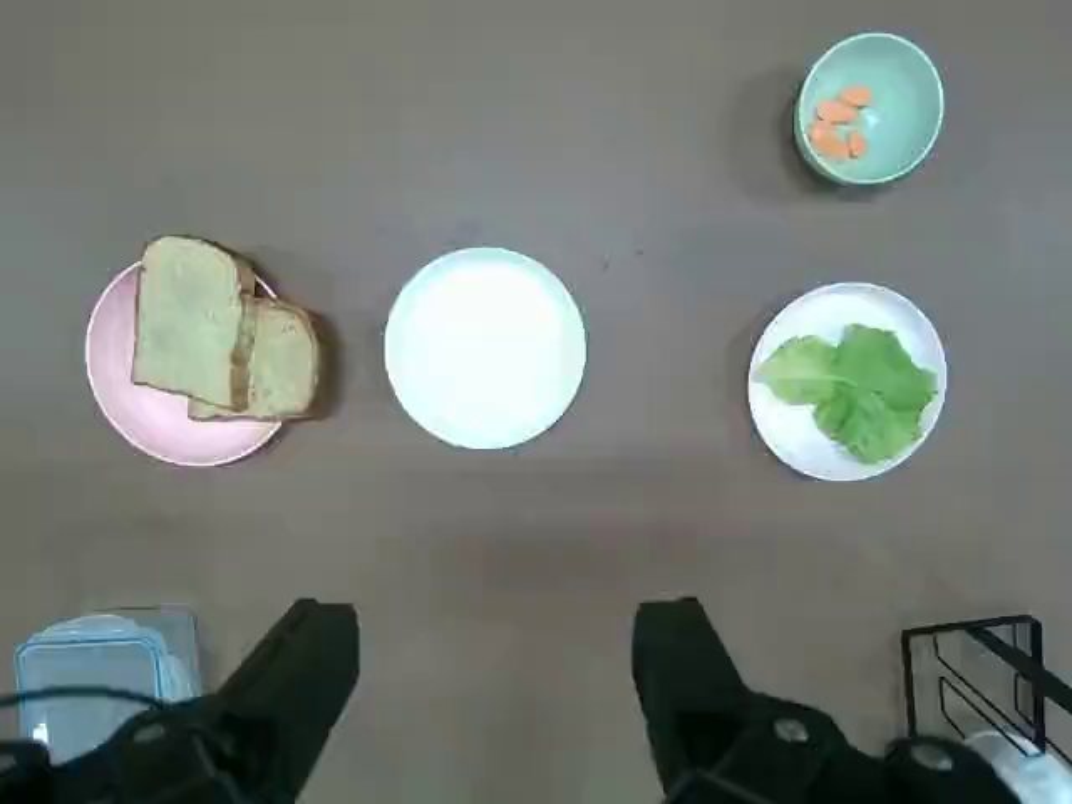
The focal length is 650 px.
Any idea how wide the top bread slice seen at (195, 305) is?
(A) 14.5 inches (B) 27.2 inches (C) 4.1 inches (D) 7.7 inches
(C)
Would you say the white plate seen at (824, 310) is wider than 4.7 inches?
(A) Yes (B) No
(A)
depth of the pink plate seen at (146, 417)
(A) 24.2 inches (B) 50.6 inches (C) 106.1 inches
(A)
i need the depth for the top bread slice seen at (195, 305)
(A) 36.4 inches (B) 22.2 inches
(B)
